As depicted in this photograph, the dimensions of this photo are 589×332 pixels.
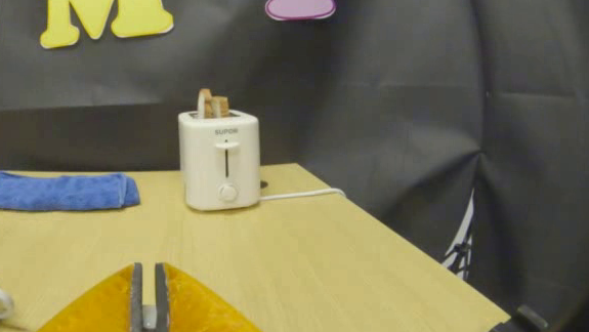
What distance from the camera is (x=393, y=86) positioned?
77.9cm

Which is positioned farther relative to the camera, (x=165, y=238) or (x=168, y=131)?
(x=168, y=131)

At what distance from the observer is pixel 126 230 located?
44.4 cm

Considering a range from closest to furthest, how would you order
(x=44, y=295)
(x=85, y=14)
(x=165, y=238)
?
(x=44, y=295), (x=165, y=238), (x=85, y=14)

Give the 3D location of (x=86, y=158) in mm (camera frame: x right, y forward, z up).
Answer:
(-533, 755, 20)

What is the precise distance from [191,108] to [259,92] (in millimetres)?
166

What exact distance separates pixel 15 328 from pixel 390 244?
43.9 centimetres

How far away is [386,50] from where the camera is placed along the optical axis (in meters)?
0.754

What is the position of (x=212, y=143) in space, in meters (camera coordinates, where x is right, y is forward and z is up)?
(-0.126, 0.511, 0.040)

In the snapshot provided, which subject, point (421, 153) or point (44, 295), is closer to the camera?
point (44, 295)

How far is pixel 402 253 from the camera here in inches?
16.21

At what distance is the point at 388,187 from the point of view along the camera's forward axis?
2.748 ft

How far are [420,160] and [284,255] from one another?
0.551 meters

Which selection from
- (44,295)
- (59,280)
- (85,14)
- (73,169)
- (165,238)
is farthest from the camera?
(73,169)

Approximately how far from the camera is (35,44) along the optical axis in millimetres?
651

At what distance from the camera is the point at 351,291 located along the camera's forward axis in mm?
328

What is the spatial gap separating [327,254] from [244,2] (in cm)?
61.3

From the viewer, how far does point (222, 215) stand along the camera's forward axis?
1.759ft

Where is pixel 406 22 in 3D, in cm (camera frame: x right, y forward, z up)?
(31.2, 73.8, 37.0)

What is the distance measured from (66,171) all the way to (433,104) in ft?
3.268

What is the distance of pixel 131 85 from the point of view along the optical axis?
71.1 centimetres

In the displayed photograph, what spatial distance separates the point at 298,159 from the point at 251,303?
57.4 centimetres
